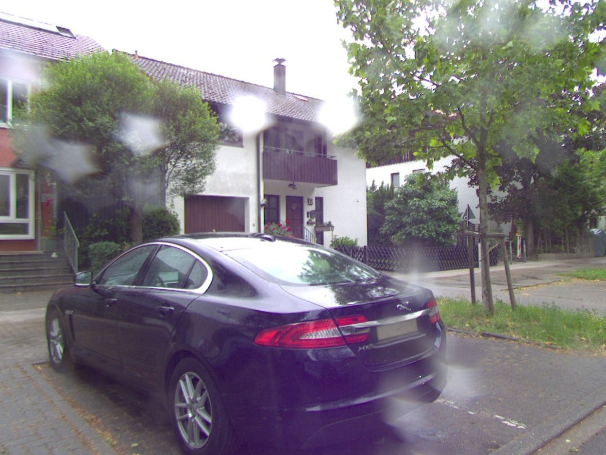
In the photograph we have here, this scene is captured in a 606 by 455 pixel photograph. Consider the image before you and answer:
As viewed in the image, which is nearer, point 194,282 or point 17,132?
point 194,282

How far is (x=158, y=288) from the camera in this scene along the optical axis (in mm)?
3721

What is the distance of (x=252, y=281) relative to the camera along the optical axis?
4627mm

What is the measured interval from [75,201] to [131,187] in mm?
2738

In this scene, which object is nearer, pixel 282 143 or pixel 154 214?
pixel 154 214

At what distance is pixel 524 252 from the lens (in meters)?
24.4

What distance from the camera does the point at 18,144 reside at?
421 inches

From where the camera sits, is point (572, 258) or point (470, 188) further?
point (470, 188)

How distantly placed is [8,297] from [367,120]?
875 centimetres

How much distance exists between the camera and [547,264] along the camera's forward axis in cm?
2035

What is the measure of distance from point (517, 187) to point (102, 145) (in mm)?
22075

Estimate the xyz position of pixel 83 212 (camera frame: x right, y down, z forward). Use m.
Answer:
(-6.17, -0.41, 13.67)

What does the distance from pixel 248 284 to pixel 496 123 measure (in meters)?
5.95

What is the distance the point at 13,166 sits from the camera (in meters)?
14.8

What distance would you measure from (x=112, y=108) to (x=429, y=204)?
41.5 ft

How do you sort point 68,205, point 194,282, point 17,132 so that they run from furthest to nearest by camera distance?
point 68,205 > point 17,132 > point 194,282

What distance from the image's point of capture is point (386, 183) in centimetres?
3157

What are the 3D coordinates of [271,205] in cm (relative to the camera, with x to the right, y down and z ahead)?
(-129, -84, 1952)

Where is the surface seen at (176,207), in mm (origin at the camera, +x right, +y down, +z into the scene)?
(-4046, -623, 15429)

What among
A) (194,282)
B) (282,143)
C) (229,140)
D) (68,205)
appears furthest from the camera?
(282,143)

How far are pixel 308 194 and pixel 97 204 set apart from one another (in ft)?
29.6

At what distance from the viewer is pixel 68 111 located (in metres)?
10.4

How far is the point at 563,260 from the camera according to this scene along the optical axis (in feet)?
74.4
